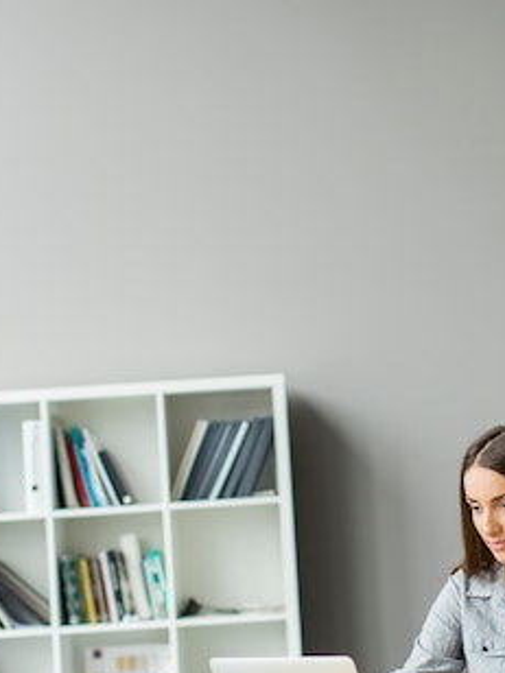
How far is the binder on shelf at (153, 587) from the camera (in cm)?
470.3
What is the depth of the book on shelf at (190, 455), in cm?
468.0
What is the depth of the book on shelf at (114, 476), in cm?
474.6
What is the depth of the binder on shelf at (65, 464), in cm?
469.5
